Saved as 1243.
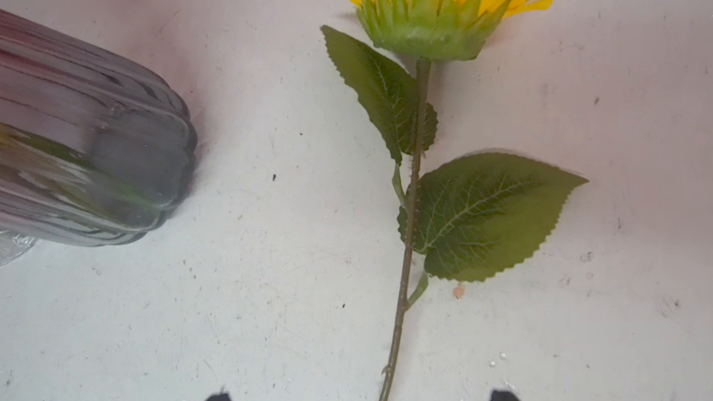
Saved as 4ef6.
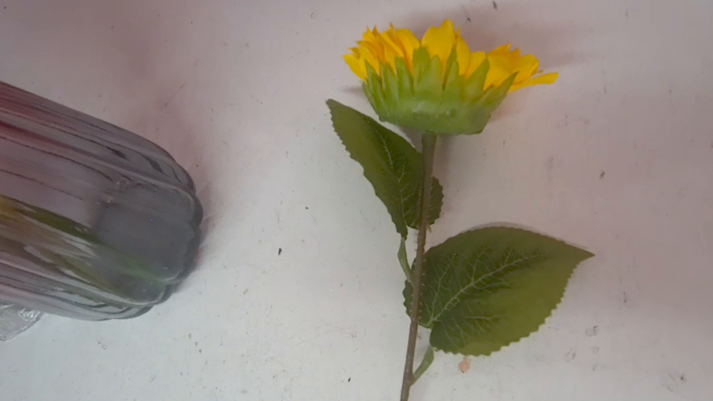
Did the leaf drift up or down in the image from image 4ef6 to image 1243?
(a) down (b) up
(b)
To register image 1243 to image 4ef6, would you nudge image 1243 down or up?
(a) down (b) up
(a)
